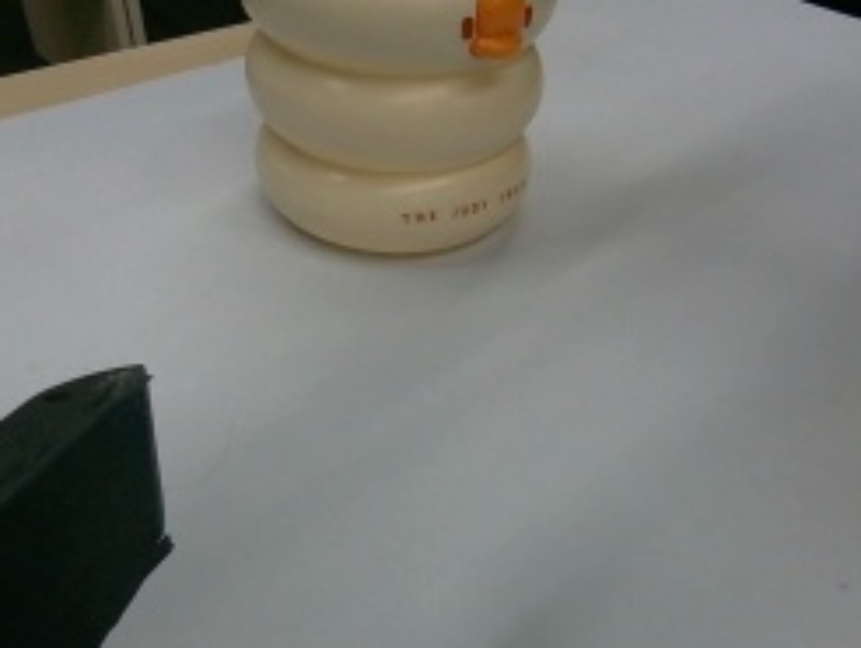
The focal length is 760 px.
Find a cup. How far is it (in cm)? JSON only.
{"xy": [400, 82], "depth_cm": 23.2}
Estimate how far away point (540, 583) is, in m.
0.182
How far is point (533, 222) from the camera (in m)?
0.299
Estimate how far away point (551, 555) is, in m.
0.188
